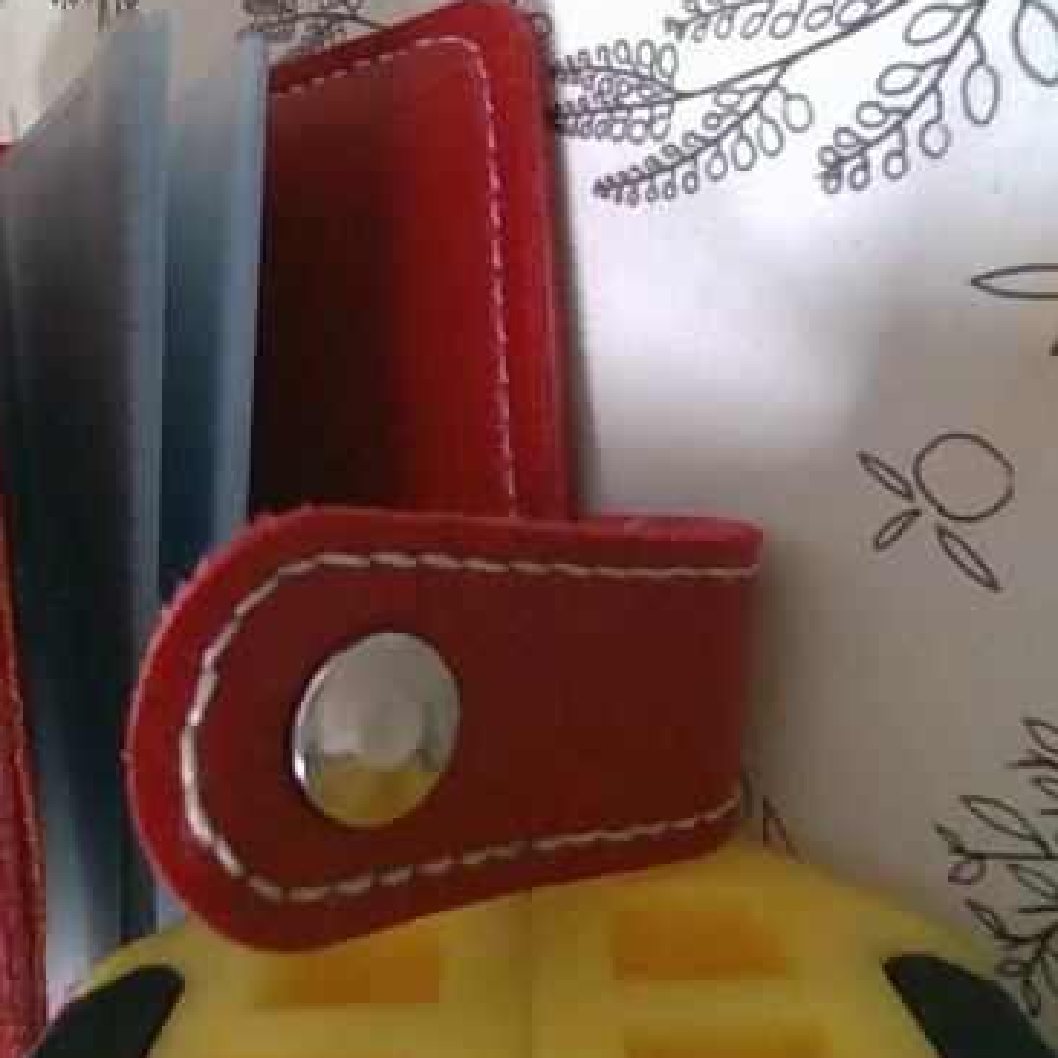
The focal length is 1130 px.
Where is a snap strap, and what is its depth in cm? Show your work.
Location: (449, 709)
Endpoints: (437, 907), (448, 514)
Apparent span = √((448 − 437)² + (907 − 514)²) = 393 px
Real span ≈ 2.2 cm
Depth = focal length × real span ÷ apparent span = 1130 × 2.2 ÷ 393 = 6.3 cm
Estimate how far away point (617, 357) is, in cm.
8.6
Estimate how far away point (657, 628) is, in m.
0.068
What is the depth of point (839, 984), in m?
0.062
